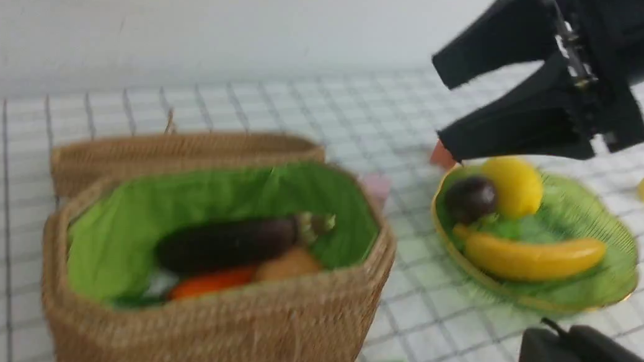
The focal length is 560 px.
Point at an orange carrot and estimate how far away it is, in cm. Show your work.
Position in the image: (206, 284)
Endpoints: (170, 292), (254, 273)
Span in the image = √((254 − 170)² + (292 − 273)²) = 86 px
Physical span ≈ 7.8 cm
Depth = focal length × physical span / span in the image = 560 × 7.8 / 86 = 50.8 cm
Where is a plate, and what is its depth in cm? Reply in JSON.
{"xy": [573, 216], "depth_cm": 73.2}
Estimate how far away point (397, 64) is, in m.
0.96
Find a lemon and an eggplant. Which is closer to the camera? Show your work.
Lemon: at (515, 177), depth ≈ 68.8 cm
Eggplant: at (212, 247), depth ≈ 51.0 cm
Depths: 51.0 < 68.8
Answer: eggplant
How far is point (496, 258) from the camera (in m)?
0.64
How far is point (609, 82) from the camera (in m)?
0.28
